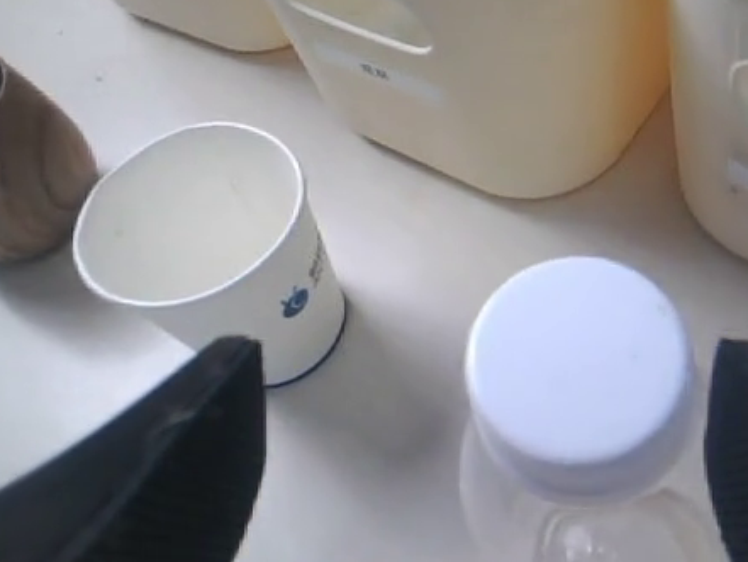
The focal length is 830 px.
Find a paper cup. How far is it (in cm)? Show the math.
Location: (211, 243)
Edge pixels: (109, 173), (345, 304)
Apparent span = sqrt((345 - 109)**2 + (304 - 173)**2) = 270 px
Physical span ~ 9.6 cm
Distance from the camera = focal length * physical span / apparent span = 830 * 9.6 / 270 = 29.5 cm
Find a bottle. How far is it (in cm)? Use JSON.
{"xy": [582, 381], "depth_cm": 13.7}
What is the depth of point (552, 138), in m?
0.313
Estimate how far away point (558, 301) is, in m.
0.148
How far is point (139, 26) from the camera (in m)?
0.473
